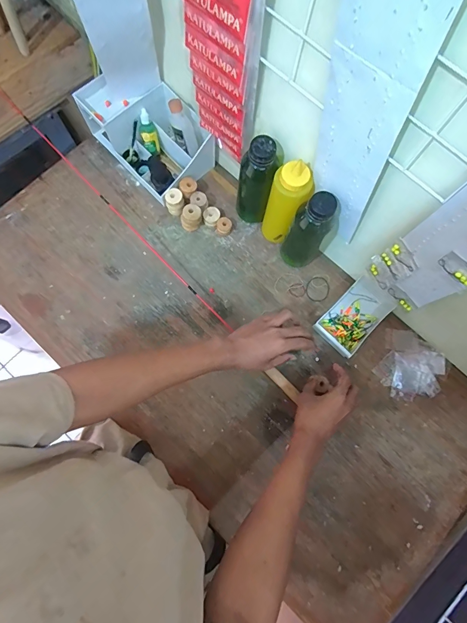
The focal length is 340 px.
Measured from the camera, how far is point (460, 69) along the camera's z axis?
29.2 cm

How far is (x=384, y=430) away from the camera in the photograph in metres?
0.60

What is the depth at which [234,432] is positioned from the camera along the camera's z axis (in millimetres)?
597

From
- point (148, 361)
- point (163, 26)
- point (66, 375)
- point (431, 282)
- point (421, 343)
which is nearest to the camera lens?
point (66, 375)

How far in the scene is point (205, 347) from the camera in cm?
48.2

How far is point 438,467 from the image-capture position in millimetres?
595

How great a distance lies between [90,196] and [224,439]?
534mm

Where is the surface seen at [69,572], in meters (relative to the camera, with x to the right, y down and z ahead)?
(-0.109, 0.173, 0.228)

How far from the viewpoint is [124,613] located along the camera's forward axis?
234mm

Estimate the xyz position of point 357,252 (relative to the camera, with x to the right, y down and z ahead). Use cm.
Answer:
(21.3, -10.1, 58.8)

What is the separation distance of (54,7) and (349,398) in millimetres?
886

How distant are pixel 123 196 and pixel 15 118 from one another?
0.22 metres

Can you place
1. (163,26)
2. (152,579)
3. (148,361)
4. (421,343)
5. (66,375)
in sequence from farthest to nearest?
(421,343)
(163,26)
(148,361)
(66,375)
(152,579)

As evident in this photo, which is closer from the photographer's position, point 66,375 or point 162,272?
point 66,375

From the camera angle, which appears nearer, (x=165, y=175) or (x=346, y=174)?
(x=346, y=174)

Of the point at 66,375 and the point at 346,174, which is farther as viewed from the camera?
the point at 346,174

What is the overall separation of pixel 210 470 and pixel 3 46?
0.87m

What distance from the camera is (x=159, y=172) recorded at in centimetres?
63.1

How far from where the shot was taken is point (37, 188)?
68.5 cm

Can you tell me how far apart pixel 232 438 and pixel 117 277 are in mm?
363

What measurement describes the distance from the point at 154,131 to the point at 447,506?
2.801ft

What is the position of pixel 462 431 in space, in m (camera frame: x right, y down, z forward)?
(0.405, 0.212, 0.608)

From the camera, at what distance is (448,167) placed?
36.2cm
